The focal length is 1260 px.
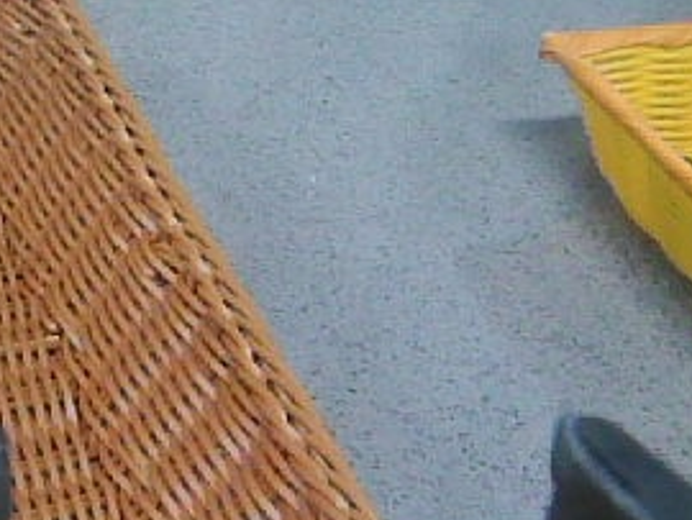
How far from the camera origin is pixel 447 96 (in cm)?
61.7

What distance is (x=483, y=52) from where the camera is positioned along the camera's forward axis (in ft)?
2.172

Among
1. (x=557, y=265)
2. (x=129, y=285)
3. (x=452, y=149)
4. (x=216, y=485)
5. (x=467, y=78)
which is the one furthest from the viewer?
(x=467, y=78)

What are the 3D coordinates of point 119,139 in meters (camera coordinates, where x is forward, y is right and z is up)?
(0.401, -0.073, 0.039)

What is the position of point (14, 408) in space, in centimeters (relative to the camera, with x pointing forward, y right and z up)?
(36.8, -9.8, -4.4)

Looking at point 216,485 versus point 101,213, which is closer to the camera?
point 216,485

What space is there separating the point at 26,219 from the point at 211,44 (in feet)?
0.657

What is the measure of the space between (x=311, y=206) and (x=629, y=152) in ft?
0.435

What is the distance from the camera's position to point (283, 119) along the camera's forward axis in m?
0.561

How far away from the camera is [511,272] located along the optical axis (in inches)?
20.45

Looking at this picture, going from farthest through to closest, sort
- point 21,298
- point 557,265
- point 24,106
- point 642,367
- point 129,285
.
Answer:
point 557,265, point 642,367, point 24,106, point 21,298, point 129,285

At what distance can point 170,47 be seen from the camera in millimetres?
582

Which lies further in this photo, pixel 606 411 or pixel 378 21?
pixel 378 21

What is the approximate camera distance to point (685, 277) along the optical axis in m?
0.549

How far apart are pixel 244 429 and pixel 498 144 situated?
29.4 cm

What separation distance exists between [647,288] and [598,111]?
77 millimetres

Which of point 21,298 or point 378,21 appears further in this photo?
point 378,21

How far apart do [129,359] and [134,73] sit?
22.0 cm

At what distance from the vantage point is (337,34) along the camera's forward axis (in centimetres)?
63.4

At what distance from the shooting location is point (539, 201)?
0.566 m

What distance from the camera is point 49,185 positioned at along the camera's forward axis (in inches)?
16.38

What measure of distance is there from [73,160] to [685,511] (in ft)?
1.122

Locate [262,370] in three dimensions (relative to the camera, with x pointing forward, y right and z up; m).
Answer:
(0.338, -0.022, -0.029)
